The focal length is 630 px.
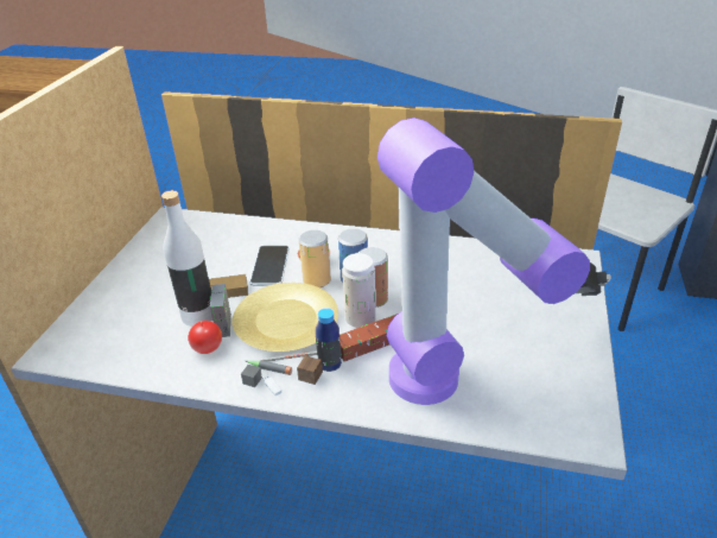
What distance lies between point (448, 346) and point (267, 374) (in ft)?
1.186

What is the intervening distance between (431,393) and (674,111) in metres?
1.959

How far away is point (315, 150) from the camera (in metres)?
1.716

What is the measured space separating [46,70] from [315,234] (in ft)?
5.921

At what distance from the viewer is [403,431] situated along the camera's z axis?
110.4cm

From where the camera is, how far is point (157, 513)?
1.940 metres

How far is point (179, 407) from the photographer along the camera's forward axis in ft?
6.600

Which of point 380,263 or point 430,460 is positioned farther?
point 430,460

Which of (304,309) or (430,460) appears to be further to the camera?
(430,460)

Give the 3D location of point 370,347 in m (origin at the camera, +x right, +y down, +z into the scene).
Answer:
(0.025, 0.157, 1.260)

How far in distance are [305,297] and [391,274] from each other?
8.38 inches

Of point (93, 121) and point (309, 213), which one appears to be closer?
point (93, 121)

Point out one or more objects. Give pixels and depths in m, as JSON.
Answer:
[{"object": "marker", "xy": [272, 366], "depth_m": 1.223}, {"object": "can", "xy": [315, 258], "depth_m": 1.389}, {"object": "bottle", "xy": [185, 265], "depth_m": 1.255}, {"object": "jar", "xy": [359, 290], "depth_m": 1.261}]

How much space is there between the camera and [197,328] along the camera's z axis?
4.102ft

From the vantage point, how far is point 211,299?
1.285 m

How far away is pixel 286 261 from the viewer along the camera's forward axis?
1526mm

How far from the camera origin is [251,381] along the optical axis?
119.3 centimetres

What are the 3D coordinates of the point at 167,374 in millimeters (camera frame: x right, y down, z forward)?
(-374, 208, 1235)
